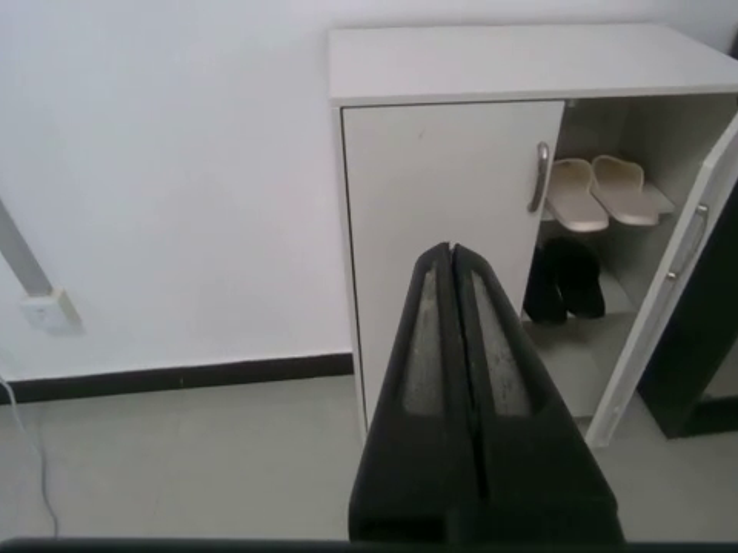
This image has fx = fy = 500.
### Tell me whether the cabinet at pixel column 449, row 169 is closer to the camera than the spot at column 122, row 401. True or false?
true

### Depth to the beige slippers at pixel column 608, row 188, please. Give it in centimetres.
77.2 cm

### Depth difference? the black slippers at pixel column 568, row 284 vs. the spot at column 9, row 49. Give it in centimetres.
16.2 cm

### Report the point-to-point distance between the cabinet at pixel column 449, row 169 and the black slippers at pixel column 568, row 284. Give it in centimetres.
46.8 cm

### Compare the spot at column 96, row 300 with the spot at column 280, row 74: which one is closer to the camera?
the spot at column 280, row 74

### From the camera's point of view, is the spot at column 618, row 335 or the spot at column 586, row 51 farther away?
the spot at column 618, row 335

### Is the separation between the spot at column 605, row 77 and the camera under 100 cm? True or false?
true

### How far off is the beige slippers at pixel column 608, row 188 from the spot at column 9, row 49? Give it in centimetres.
91.7 cm

